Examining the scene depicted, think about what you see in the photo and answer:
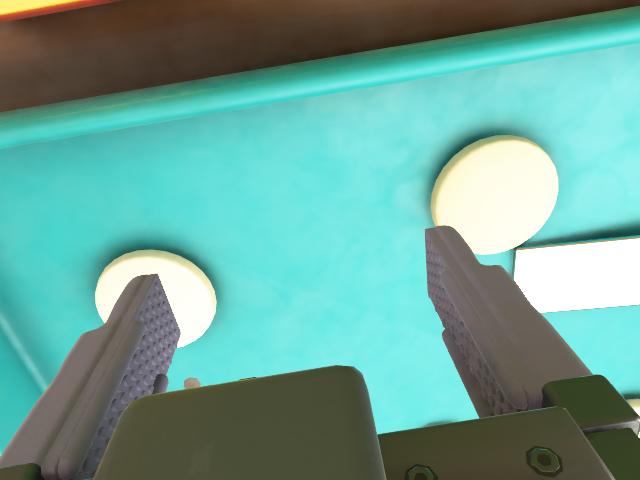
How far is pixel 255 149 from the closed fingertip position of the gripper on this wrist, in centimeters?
21.4

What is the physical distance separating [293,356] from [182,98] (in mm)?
290

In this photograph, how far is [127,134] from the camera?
0.335 meters

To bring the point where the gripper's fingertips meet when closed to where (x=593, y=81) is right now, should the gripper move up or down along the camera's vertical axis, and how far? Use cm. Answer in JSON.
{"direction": "up", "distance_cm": 14.0}

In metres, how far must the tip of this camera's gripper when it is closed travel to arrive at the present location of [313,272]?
0.247

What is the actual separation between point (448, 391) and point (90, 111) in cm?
44.3

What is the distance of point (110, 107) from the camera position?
0.842 feet

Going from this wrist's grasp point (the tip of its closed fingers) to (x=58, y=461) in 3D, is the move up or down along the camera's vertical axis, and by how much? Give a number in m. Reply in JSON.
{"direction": "down", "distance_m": 0.029}

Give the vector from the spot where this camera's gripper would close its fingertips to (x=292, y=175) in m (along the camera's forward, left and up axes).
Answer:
(0.201, 0.015, 0.070)

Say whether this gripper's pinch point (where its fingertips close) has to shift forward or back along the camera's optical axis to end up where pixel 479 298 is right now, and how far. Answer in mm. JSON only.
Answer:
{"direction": "back", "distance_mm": 46}

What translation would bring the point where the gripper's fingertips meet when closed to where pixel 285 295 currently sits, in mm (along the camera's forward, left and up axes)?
(257, 25, -38)

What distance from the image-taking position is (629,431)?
0.243 feet

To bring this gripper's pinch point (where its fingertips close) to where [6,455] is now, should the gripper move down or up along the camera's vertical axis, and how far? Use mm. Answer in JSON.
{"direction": "down", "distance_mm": 29}

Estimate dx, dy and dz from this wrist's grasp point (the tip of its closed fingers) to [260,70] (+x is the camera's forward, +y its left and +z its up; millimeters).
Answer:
(158, 35, 140)

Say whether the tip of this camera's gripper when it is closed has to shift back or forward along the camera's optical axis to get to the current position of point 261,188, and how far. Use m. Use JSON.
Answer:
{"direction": "forward", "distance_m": 0.205}

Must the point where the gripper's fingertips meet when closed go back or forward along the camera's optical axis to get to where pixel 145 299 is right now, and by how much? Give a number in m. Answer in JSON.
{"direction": "back", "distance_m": 0.019}

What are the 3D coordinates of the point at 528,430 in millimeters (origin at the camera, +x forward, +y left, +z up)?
(66, -32, -29)

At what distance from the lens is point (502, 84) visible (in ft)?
1.097

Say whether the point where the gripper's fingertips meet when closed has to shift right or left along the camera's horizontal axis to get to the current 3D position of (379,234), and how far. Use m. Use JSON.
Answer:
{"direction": "right", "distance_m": 0.062}

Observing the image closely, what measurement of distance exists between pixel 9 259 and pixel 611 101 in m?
0.526
